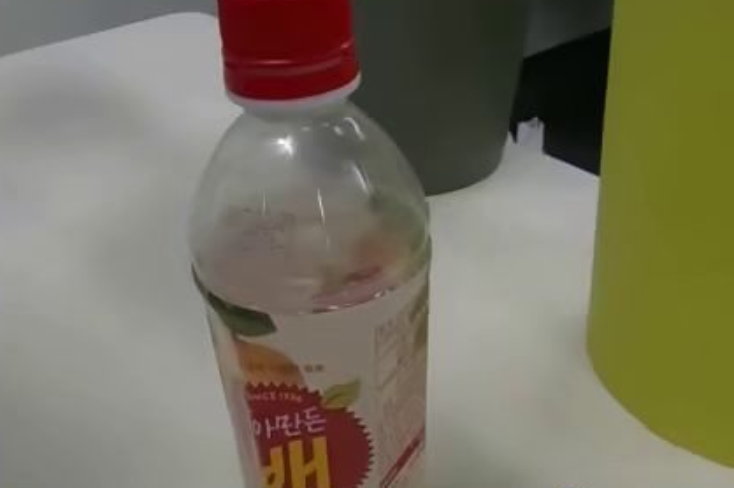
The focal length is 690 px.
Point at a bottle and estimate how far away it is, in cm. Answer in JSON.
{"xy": [315, 297], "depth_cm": 17.0}
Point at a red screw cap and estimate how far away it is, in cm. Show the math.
Location: (288, 30)
Edges: (222, 40), (351, 27)
Size in pixels = √((351 - 222)² + (40 - 27)²) = 130 px
True size ≈ 2.9 cm
Distance = focal length × true size / size in pixels = 690 × 2.9 / 130 = 15.4 cm
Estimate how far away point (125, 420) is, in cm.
34.6
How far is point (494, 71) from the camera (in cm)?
45.5
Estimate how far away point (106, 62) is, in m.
0.82
